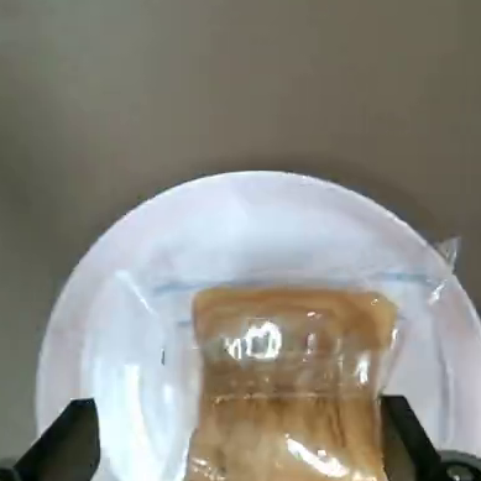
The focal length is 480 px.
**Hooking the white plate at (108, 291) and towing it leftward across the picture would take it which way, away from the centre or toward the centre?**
away from the centre

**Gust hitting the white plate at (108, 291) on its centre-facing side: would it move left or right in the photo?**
left

